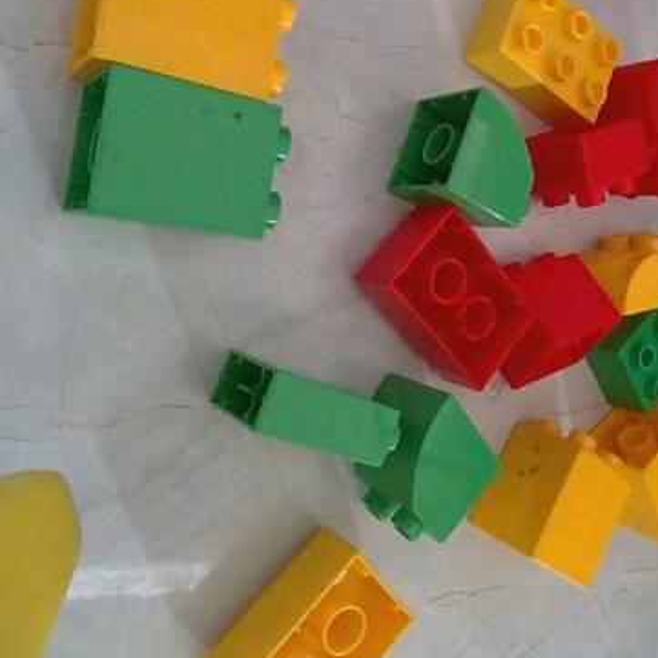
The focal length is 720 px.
- Sideways adjustment for the small green plastic brick at (463, 157)?
- 0.4 in right.
- Sideways adjustment for the green lego at (172, 152)?
[A] 2.2 in right
[B] 2.2 in left
- B
- Sideways adjustment for the yellow brick at (536, 42)?
[A] 1.3 in left
[B] 1.3 in right
- B
- Would the gripper still be short of the small green plastic brick at (463, 157) after advancing 3 in in the direction it points?
[A] Yes
[B] No
- A
- Along the approach axis, how far is the green lego at (172, 152) ahead of the jaws?
[A] 7.7 in
[B] 1.9 in
[C] 3.0 in
[D] 4.8 in
- C
- how far ahead of the gripper tips is the yellow brick at (536, 42) along its axis
[A] 1.5 in
[B] 6.3 in
[C] 3.0 in
[D] 0.7 in
- B
- Looking through the gripper camera, what's the vertical distance between the gripper's aim line and the green lego at (172, 152)?
[A] 0.9 in up
[B] 0.9 in down
- A
